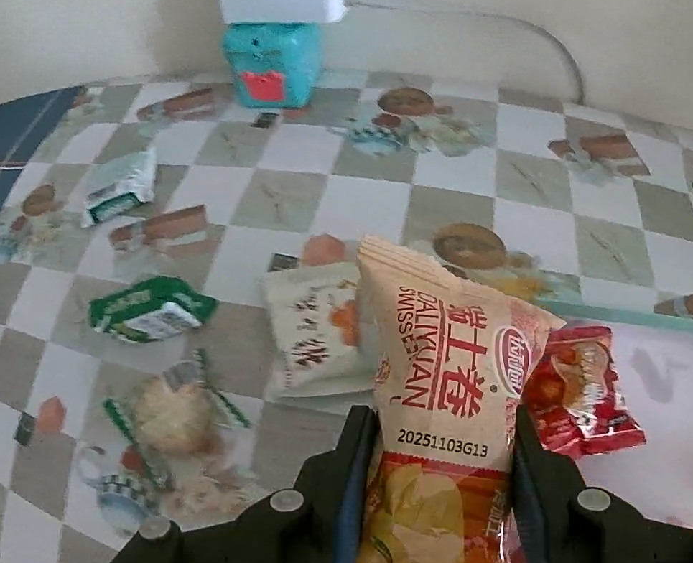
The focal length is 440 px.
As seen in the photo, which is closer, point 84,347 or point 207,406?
point 207,406

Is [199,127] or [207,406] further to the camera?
[199,127]

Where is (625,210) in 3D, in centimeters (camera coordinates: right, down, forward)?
(23.5, -6.5, 31.9)

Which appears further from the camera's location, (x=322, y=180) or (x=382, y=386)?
(x=322, y=180)

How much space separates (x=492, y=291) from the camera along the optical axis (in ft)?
0.39

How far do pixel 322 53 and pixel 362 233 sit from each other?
8.94 inches

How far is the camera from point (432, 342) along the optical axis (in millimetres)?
103

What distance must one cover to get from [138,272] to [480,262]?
26.1cm

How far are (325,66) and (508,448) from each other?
0.44 m

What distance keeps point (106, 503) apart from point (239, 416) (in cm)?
11.7

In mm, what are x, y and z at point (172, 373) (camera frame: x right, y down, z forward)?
(-110, 54, 256)

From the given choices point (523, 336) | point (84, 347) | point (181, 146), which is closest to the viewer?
point (523, 336)

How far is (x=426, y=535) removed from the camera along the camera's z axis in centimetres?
8.5

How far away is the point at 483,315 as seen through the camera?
4.25 inches

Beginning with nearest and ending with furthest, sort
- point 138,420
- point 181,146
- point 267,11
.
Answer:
1. point 138,420
2. point 267,11
3. point 181,146

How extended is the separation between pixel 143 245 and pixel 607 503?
354 mm

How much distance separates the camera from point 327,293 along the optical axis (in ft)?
0.91

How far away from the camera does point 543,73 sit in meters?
0.38

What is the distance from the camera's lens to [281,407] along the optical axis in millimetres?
261

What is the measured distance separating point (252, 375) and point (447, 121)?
0.28 m

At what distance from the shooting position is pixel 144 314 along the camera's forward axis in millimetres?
254

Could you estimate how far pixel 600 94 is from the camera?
14.96 inches

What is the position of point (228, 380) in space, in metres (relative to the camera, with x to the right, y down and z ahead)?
(-0.077, 0.062, 0.273)
